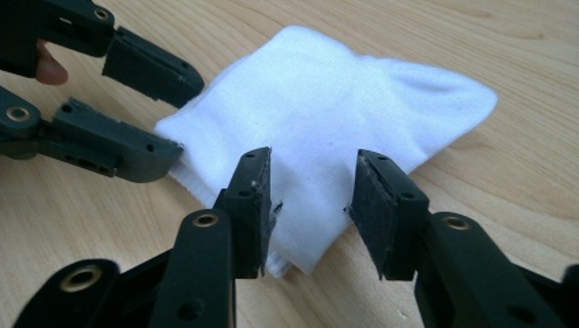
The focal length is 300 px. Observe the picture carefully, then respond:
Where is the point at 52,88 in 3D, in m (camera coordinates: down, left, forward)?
(-0.049, 0.152, 0.189)

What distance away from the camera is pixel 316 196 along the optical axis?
0.319 feet

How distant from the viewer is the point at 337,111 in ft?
0.332

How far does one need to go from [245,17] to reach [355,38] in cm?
8.1

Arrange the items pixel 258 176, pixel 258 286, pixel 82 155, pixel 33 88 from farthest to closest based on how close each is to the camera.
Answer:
pixel 33 88 > pixel 258 286 > pixel 82 155 > pixel 258 176

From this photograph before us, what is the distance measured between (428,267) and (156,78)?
0.127m

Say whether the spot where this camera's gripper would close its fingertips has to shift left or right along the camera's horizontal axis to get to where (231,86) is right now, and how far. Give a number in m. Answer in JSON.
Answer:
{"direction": "left", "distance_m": 0.030}

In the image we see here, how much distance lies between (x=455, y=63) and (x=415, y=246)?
5.79 inches

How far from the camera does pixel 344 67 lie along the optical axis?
106 millimetres

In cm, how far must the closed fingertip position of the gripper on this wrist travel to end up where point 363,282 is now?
4.5

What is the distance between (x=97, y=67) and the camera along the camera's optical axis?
0.644ft

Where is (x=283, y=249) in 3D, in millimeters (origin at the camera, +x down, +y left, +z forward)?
(28, 2, 96)

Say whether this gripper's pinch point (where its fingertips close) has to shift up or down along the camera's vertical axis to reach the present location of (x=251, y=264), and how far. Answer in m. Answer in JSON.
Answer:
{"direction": "down", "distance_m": 0.018}

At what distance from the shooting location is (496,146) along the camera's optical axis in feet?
0.468

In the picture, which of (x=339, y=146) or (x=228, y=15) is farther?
(x=228, y=15)

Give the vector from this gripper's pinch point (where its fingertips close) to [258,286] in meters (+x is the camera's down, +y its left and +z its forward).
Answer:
(0.042, 0.021, 0.006)

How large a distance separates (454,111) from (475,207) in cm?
5.4

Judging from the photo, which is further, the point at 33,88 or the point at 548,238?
the point at 33,88

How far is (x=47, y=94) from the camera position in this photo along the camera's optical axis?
0.186 m

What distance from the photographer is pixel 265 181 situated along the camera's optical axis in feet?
0.263

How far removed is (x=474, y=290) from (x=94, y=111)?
0.376 feet

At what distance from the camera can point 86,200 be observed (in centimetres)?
14.5

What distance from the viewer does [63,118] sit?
92 millimetres

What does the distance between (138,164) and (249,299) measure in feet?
0.218

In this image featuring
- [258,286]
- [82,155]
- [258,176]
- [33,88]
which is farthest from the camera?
[33,88]

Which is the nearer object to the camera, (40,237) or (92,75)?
(40,237)

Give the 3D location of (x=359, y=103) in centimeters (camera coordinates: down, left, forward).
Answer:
(-2.1, -2.4, 10.1)
